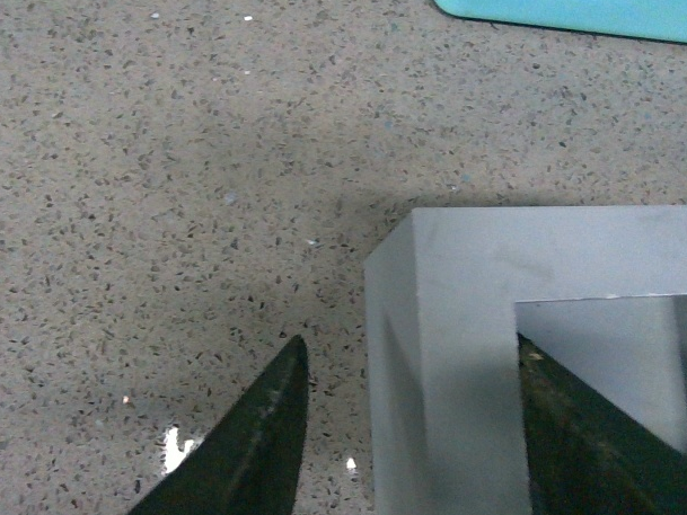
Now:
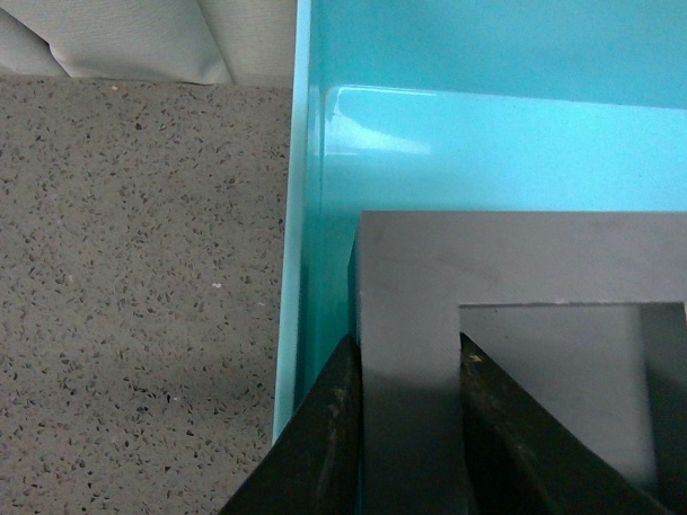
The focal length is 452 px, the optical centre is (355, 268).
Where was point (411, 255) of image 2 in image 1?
moved
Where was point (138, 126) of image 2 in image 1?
out of view
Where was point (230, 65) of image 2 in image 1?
out of view
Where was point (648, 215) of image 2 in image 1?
moved
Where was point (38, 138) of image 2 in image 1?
out of view
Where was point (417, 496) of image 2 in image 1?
moved
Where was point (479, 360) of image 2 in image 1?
on the gripper
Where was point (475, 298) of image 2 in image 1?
moved
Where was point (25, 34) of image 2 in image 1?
out of view
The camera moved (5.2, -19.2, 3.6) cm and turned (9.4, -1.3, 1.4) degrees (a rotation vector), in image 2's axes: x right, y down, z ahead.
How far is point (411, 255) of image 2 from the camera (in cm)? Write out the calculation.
In image 1: it moved, so can't triangulate
Estimated depth ≈ 9.0 cm
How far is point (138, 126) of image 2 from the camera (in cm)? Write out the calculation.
In image 1: out of view, so can't triangulate
Estimated depth ≈ 22.3 cm
